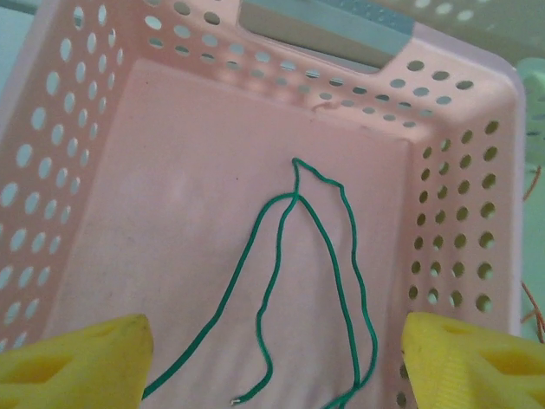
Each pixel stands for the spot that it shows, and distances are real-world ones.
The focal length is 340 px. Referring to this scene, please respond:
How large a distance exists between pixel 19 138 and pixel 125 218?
0.256 ft

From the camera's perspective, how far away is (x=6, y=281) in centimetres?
12.6

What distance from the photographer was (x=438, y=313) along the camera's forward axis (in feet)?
0.59

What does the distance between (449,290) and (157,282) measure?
155mm

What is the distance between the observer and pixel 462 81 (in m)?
0.17

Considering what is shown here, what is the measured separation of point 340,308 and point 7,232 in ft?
0.56

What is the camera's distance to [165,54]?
0.19 m

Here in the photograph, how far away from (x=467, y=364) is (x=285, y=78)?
17.3 centimetres

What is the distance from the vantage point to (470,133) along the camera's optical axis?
0.19 meters

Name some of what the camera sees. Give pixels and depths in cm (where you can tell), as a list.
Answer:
- thin green wire (328, 249)
- pink perforated plastic basket (46, 212): 14.2 cm

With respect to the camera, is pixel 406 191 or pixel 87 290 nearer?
pixel 87 290

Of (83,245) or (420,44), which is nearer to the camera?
(420,44)

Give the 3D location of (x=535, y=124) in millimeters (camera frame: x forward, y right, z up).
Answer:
(213, 166, 51)

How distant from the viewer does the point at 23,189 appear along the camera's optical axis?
12.3 cm

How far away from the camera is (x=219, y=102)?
210 millimetres

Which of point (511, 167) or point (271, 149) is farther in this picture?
point (271, 149)

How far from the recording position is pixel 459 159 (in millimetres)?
191

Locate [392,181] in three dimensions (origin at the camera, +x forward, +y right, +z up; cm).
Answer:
(22.8, 8.1, 1.5)
